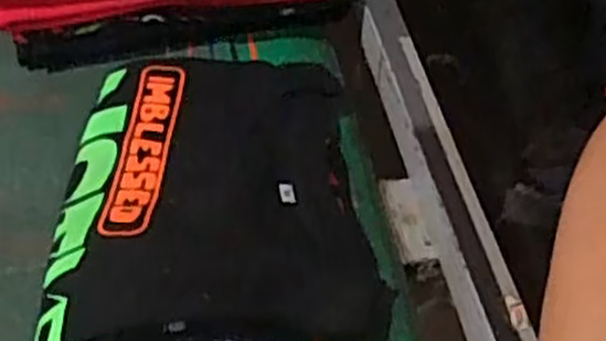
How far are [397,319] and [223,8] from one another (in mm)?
263

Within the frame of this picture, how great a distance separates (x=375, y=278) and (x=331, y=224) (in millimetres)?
45

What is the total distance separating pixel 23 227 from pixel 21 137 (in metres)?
0.082

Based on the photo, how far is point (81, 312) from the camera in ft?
1.422

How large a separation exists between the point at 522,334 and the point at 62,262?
260 mm

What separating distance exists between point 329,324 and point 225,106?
6.73 inches

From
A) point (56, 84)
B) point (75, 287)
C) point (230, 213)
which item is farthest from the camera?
point (56, 84)

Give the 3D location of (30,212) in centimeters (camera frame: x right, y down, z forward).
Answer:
(-17.5, 2.7, 53.4)

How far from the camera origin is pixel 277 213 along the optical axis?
1.631ft

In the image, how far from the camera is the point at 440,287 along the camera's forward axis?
48.4 centimetres

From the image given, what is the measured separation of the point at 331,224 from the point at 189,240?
0.088 meters

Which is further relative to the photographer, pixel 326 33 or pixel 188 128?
pixel 326 33

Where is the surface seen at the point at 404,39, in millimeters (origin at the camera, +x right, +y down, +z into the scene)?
(78, -100, 626)

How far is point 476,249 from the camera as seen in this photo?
0.486 meters

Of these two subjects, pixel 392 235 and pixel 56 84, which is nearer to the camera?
pixel 392 235

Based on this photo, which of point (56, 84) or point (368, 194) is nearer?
point (368, 194)

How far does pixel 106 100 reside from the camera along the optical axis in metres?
0.546

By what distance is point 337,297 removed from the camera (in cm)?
46.6

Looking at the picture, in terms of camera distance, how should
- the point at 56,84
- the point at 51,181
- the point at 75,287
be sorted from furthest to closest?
1. the point at 56,84
2. the point at 51,181
3. the point at 75,287

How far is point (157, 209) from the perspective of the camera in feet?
1.564

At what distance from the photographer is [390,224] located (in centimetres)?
51.5

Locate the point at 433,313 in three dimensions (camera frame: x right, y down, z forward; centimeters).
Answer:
(7.5, 8.2, 46.9)

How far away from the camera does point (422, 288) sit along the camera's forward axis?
0.481 meters
